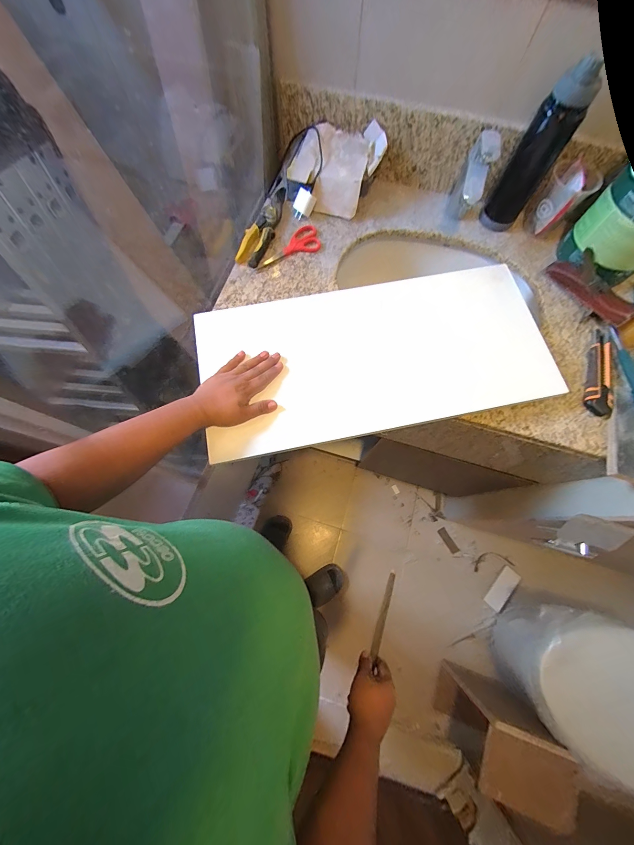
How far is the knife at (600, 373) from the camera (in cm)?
59.1
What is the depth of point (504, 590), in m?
1.233
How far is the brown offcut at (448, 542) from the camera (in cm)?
132.0
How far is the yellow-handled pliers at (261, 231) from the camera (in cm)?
67.6
